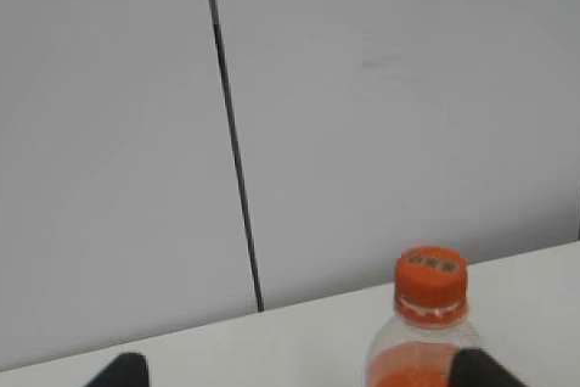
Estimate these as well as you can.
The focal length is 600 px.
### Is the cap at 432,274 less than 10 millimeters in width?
no

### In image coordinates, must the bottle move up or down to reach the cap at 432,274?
up

